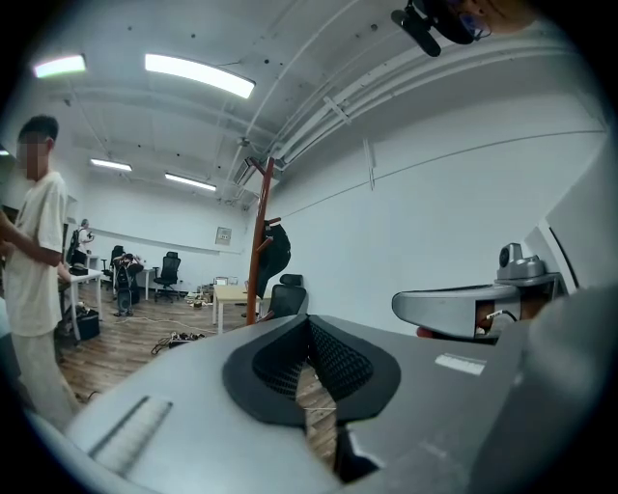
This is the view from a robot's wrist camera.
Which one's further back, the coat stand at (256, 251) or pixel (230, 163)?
pixel (230, 163)

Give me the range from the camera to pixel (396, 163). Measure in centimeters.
around 119 centimeters

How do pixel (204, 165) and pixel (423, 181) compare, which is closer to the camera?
pixel (423, 181)

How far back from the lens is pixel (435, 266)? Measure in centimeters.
around 85 centimeters

